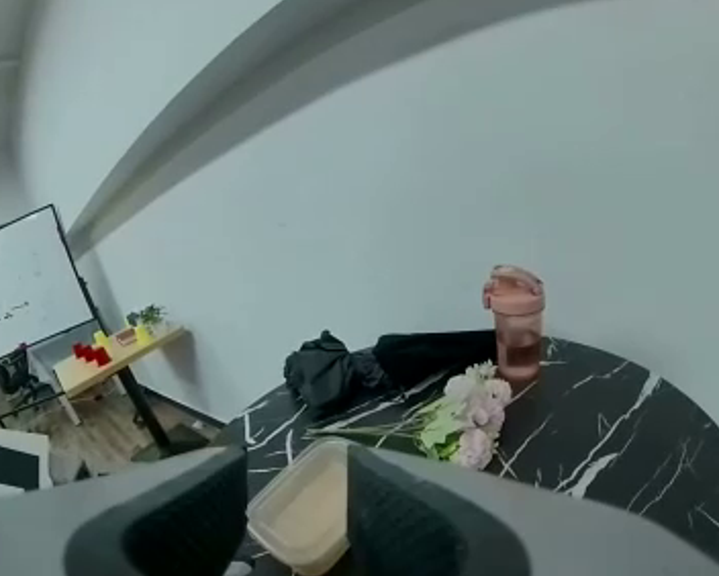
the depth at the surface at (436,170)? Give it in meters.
The surface at (436,170) sits about 0.604 m away.
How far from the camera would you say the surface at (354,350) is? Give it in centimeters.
Close to 86.3 cm.
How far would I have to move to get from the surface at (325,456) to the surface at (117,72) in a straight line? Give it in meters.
Roughly 1.256 m.
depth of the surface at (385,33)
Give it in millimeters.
536 mm from the camera.
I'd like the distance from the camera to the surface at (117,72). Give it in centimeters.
Somewhere near 71.2 cm.
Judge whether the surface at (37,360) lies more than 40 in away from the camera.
Yes.
